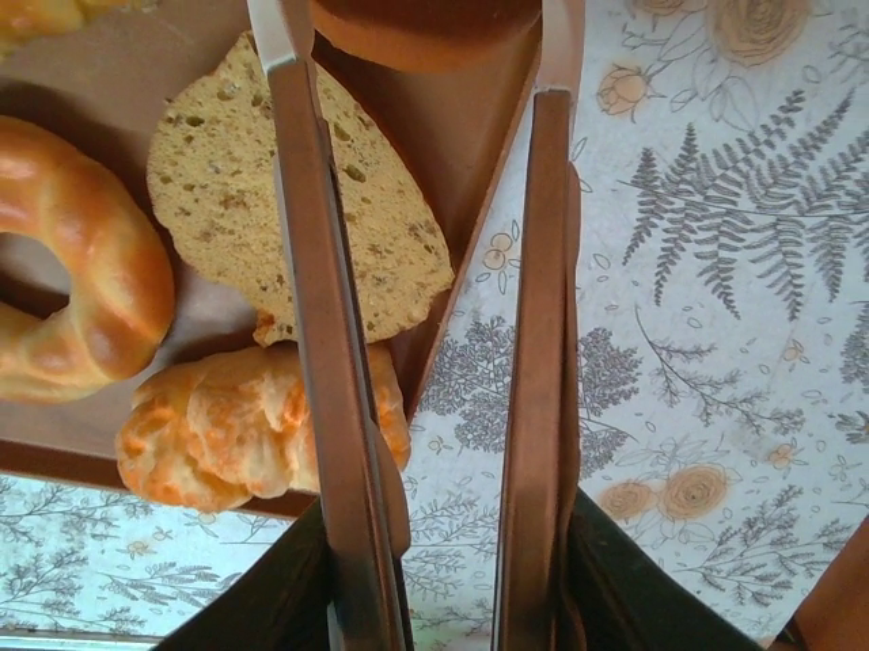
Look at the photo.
Operator: If the doughnut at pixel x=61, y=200 were slid sideways to the farther side edge of the photo, which edge would it reach, left or right?
Options: left | right
Robot: right
Operator: Of two statements, 'the doughnut is left of the centre' and 'the doughnut is right of the centre', which is false, the first or the second?
Options: the first | the second
Robot: the second
